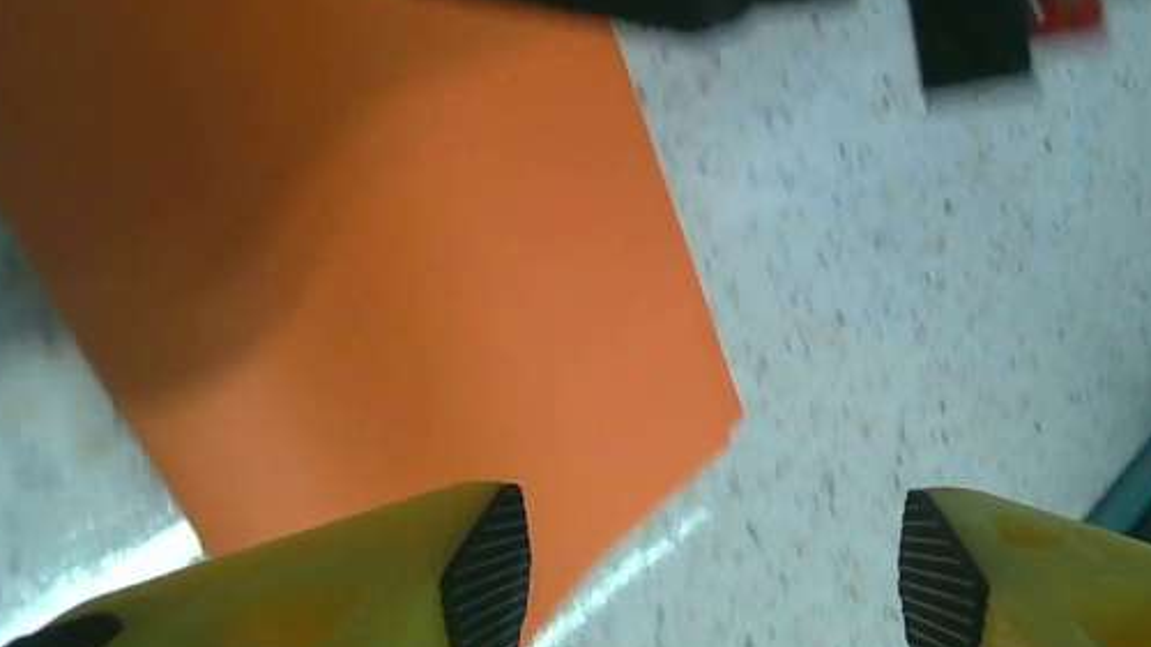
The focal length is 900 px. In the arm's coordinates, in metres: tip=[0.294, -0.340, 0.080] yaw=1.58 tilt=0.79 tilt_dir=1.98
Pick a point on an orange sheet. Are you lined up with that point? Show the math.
Orange sheet: pixel (351, 233)
Where the gripper would land if lowered straight down: (423, 349)
Offset right in the image ≈ -0.011 m
Offset up in the image ≈ 0.020 m
Image right, in the arm's axes = (cos(yaw), sin(yaw)) = (cos(1.58), sin(1.58)) = (-0.009, 1.000)
Image up, in the arm's axes = (-sin(yaw), cos(yaw)) = (-1.000, -0.009)
Move = offset right * image right + offset up * image up = -0.011 * (-0.009, 1.000) + 0.020 * (-1.000, -0.009) = (-0.020, -0.011) m
Goal = tip + move = (0.294, -0.340) + (-0.020, -0.011) = (0.274, -0.351) m
Distance to move = sqrt((-0.020)^2 + (-0.011)^2) = 0.023 m
Lined up (within 0.02 m)? 0.023 >= 0.02, so no
